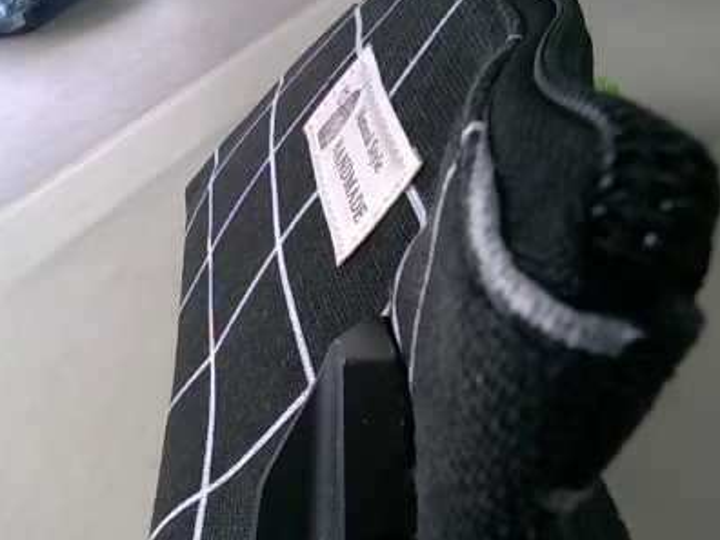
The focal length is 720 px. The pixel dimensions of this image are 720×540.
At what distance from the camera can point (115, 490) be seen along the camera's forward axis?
14.8 centimetres

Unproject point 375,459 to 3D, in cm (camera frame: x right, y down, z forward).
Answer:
(0.1, 1.7, 6.4)

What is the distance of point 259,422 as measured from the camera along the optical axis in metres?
0.13

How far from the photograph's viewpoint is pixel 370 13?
0.586 feet

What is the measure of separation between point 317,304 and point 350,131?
0.04 metres

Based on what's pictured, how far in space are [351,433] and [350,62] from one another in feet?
0.42

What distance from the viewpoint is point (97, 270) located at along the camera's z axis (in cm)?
22.3

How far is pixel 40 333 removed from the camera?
0.649ft

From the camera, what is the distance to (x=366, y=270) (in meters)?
0.13

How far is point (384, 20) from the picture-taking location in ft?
0.55

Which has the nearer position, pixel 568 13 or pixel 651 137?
pixel 651 137

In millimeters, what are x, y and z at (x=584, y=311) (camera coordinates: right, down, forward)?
(15, 3, 46)

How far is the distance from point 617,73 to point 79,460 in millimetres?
249

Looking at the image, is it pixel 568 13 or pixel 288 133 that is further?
pixel 288 133

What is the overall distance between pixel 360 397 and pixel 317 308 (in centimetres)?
6.5

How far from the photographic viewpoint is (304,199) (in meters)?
0.16

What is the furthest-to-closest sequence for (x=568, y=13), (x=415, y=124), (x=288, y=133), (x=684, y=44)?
(x=684, y=44) > (x=288, y=133) > (x=415, y=124) > (x=568, y=13)

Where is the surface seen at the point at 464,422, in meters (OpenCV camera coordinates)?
(0.008, 0.012, 0.053)

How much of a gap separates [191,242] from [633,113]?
7.00 inches

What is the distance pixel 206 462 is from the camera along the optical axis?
137mm

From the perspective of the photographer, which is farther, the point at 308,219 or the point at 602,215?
the point at 308,219

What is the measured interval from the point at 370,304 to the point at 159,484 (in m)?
0.07

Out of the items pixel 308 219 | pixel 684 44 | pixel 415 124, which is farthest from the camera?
pixel 684 44
